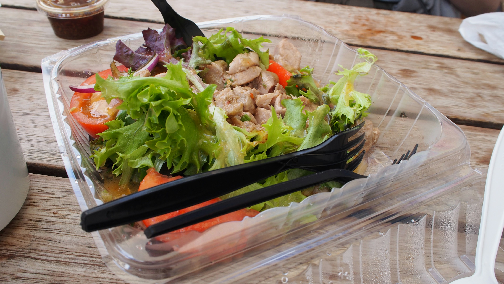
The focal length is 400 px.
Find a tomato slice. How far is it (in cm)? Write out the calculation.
Pixel: (199, 226)
Edge pixels: (138, 189), (253, 216)
Span in the image = sqrt((253 - 138)^2 + (216 - 189)^2) = 118 px
Real span ≈ 6.6 cm
Distance from the camera = focal length * real span / span in the image = 400 * 6.6 / 118 = 22.4 cm
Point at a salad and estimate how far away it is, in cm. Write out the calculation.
Pixel: (211, 113)
Edge pixels: (77, 120), (370, 102)
Span in the image = sqrt((370 - 77)^2 + (120 - 102)^2) = 294 px
Real span ≈ 20.0 cm
Distance from the camera = focal length * real span / span in the image = 400 * 20.0 / 294 = 27.2 cm
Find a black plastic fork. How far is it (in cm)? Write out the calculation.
Pixel: (223, 183)
Edge pixels: (80, 223), (365, 140)
Span in the image = sqrt((365 - 80)^2 + (223 - 140)^2) = 297 px
Real span ≈ 14.7 cm
Distance from the camera = focal length * real span / span in the image = 400 * 14.7 / 297 = 19.8 cm
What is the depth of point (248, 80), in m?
0.316
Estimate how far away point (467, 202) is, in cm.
26.0
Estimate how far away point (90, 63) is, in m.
0.336
